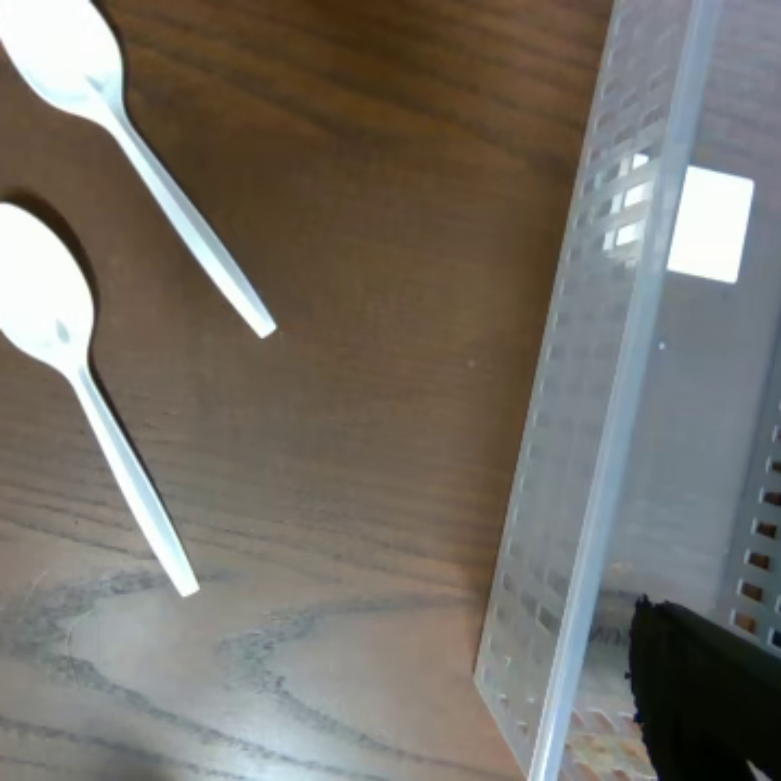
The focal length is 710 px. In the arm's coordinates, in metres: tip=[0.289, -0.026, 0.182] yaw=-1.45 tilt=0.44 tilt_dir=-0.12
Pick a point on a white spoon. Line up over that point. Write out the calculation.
White spoon: pixel (59, 42)
Spot straight below the gripper: (238, 461)
Error right in the image ≈ -0.068 m
Error up in the image ≈ 0.159 m
Image right, in the arm's axes = (cos(yaw), sin(yaw)) = (cos(-1.45), sin(-1.45)) = (0.121, -0.993)
Image up, in the arm's axes = (-sin(yaw), cos(yaw)) = (0.993, 0.121)
Move = error right · image right + error up · image up = -0.068 · (0.121, -0.993) + 0.159 · (0.993, 0.121) = (0.150, 0.087) m
Target = tip + move = (0.289, -0.026) + (0.150, 0.087) = (0.439, 0.061) m
Length of the move = √(0.150² + 0.087²) = 0.173 m
Lined up already (within 0.02 m)? 0.173 ≥ 0.02, so no
